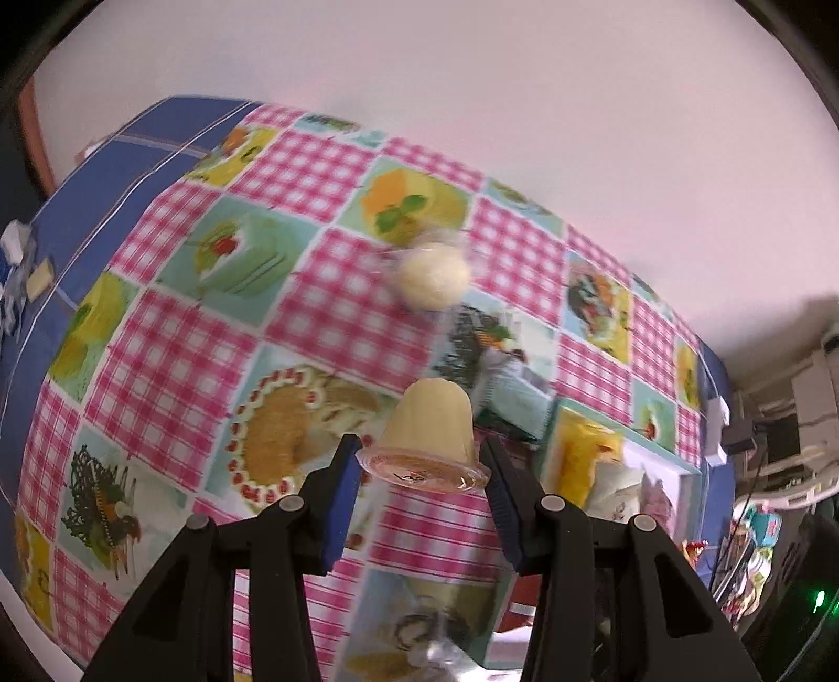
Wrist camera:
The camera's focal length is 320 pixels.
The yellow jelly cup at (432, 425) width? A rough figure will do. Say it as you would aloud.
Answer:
Four centimetres.
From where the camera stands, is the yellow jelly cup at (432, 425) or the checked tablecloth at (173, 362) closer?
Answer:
The yellow jelly cup.
